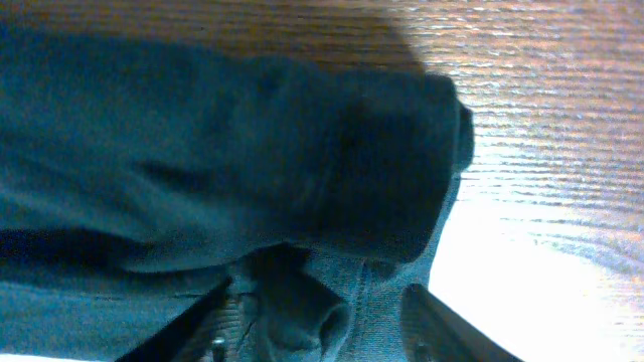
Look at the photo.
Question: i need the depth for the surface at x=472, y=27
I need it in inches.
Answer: 3.3

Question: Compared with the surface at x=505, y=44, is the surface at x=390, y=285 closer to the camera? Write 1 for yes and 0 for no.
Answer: 0

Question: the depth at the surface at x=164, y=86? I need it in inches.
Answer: 3.3

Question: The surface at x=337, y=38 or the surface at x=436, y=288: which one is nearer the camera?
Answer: surface at x=337, y=38

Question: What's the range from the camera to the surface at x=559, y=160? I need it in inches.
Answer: 3.9

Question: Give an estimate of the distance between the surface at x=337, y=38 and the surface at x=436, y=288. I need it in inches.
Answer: 3.5

